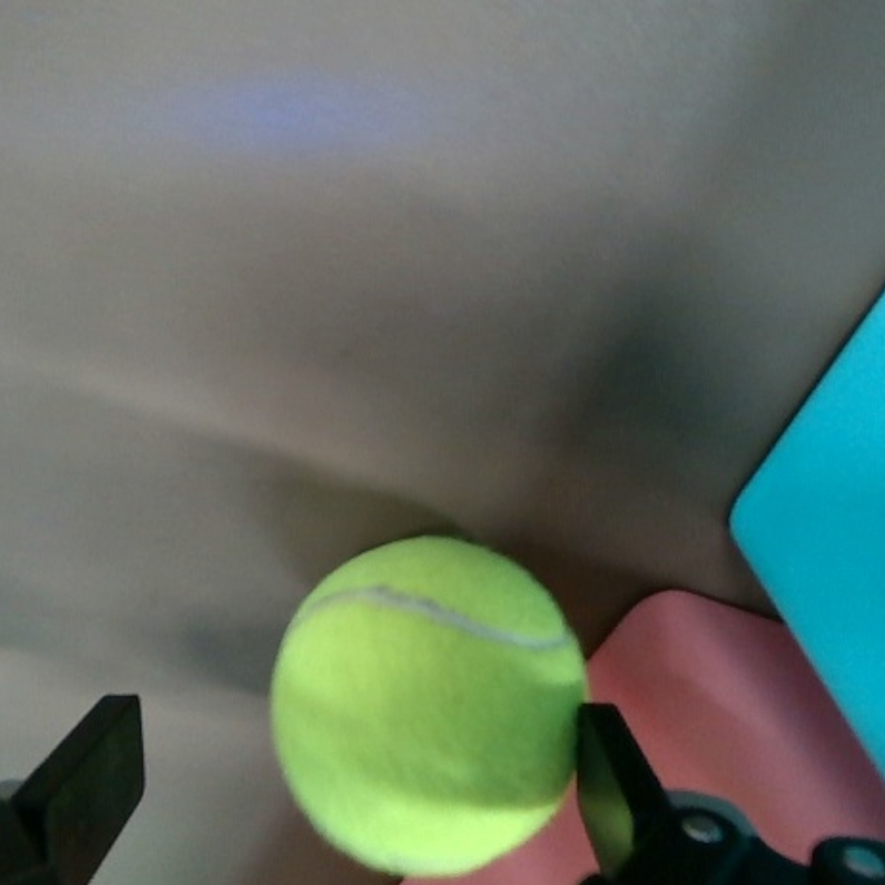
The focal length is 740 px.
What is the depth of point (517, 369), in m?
0.14
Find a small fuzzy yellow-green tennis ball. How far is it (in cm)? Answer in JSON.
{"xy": [429, 704], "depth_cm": 13.1}
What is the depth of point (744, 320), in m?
0.14
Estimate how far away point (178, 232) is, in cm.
11.5
